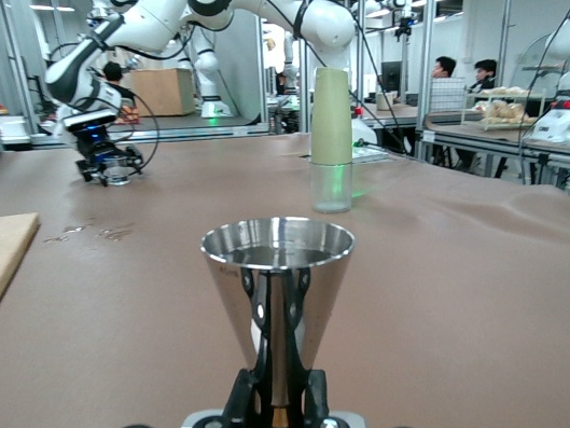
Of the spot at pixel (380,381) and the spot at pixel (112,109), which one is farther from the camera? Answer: The spot at pixel (112,109).
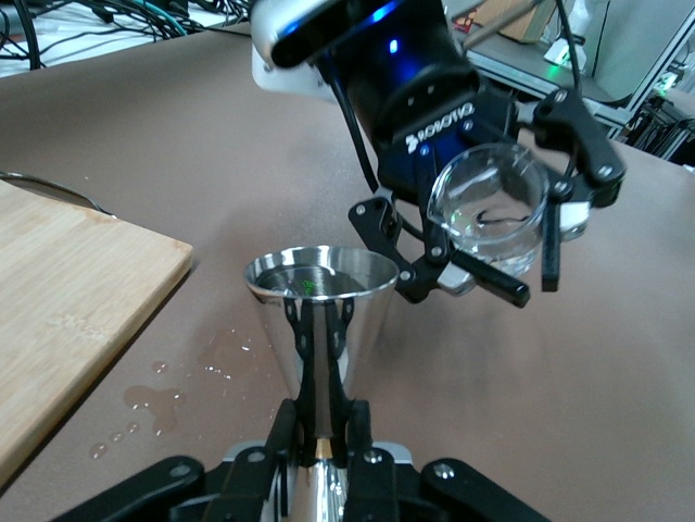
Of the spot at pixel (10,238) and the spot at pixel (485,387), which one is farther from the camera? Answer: The spot at pixel (485,387).
